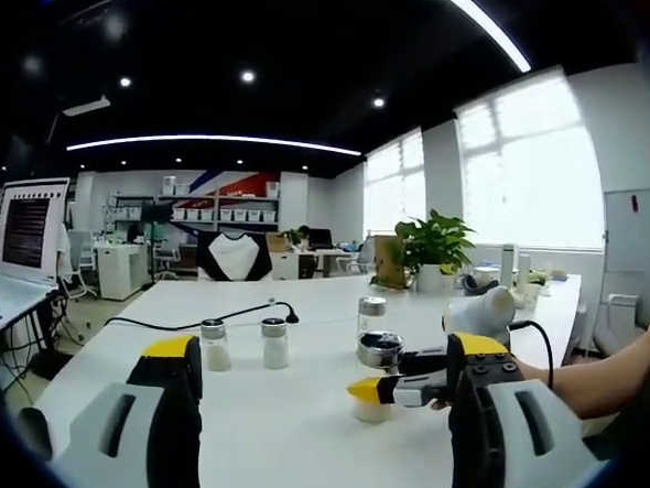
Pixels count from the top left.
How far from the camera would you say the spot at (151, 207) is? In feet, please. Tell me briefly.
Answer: That's 9.6 feet.
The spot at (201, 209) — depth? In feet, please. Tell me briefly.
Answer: That's 14.8 feet.
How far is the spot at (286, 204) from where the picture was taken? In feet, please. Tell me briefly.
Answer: It's roughly 17.0 feet from the lens.
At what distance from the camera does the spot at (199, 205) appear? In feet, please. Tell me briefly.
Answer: Roughly 15.1 feet.
